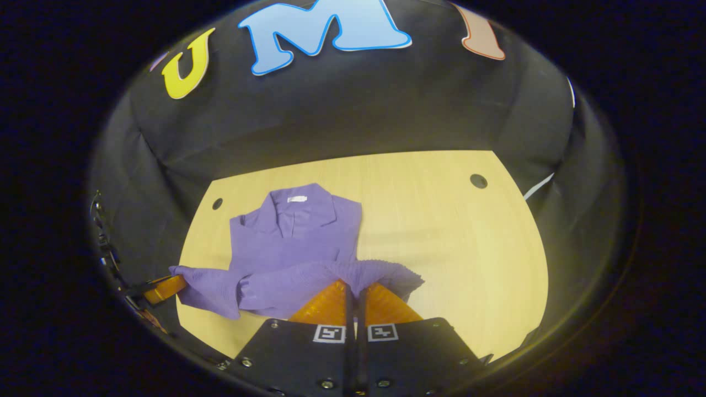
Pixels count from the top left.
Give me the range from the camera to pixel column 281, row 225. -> 43.4 cm
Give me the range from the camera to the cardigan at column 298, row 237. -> 39.6 cm
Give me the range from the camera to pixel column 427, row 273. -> 30.3 cm
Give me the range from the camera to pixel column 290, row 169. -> 57.5 cm
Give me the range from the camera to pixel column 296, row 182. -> 52.6 cm
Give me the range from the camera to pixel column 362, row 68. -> 27.3 cm
